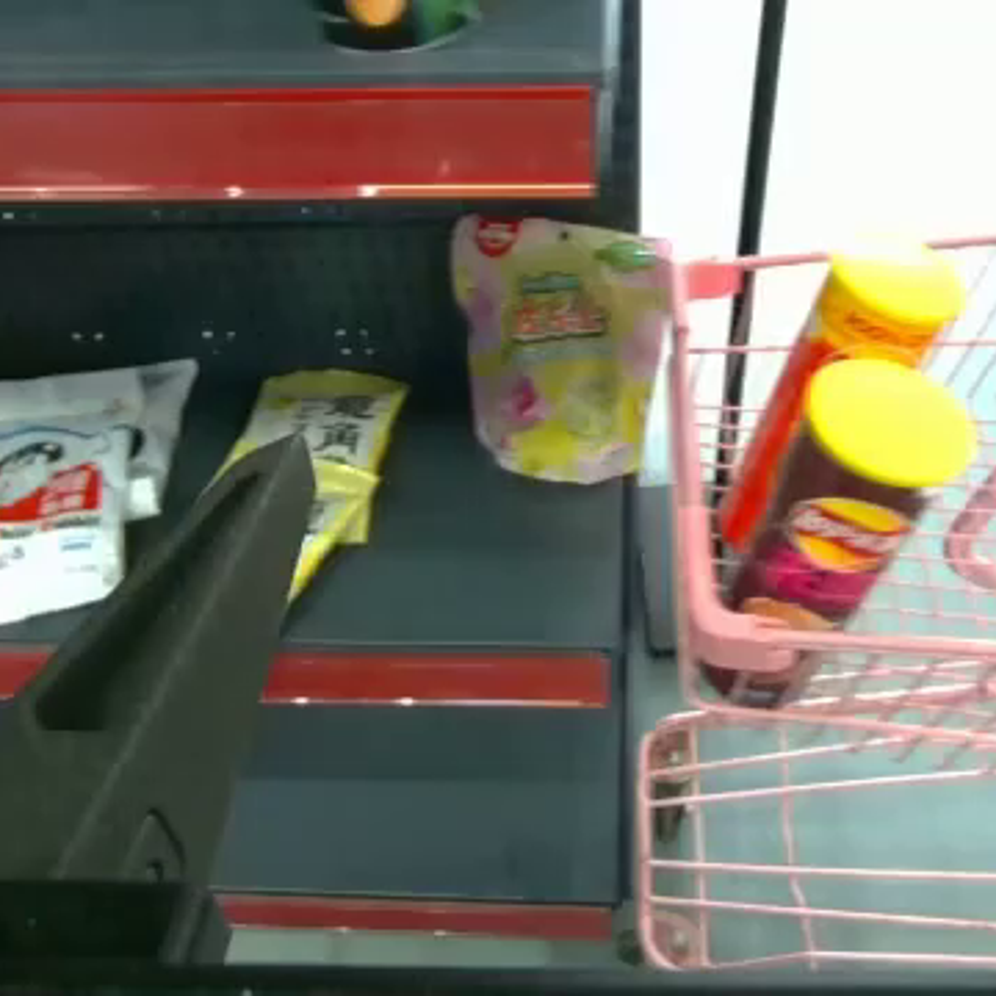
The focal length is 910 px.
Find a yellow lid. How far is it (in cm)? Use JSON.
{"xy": [886, 419], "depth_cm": 37.2}
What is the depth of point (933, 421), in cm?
37.2
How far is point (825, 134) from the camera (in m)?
2.298
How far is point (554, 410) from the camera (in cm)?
72.4
